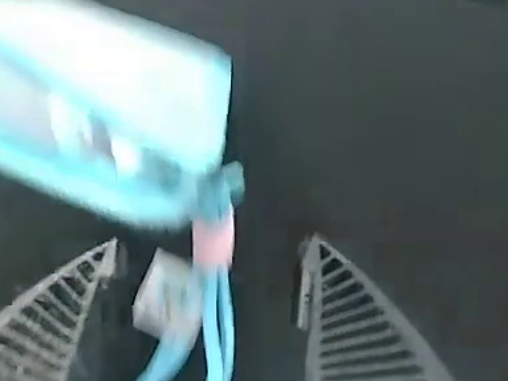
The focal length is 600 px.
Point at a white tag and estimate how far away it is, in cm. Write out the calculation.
Position in the image: (169, 302)
Endpoints: (157, 337), (187, 263)
Size in pixels = √((187 − 157)² + (337 − 263)²) = 80 px
Real size ≈ 3.4 cm
Depth = focal length × real size ÷ size in pixels = 600 × 3.4 ÷ 80 = 25.5 cm
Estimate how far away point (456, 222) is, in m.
0.292
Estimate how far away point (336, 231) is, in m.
0.284
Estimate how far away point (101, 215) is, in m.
0.279
